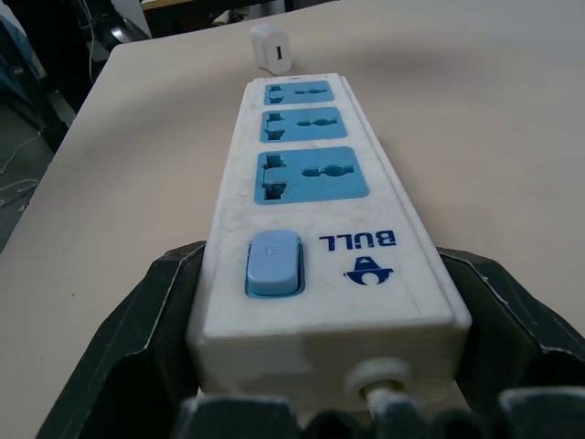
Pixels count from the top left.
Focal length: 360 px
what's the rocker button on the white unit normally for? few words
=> turning the power on or off
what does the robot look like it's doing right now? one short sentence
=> It seems to be gripping or positioning a power strip.
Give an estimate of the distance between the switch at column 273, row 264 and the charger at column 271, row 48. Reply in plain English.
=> They're about 11.0 inches apart.
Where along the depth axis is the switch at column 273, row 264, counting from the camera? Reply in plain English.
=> Close to 2.9 inches.
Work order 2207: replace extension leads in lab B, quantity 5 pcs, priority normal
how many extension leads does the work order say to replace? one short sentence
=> The work order says to replace 5 pcs.
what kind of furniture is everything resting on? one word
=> Table
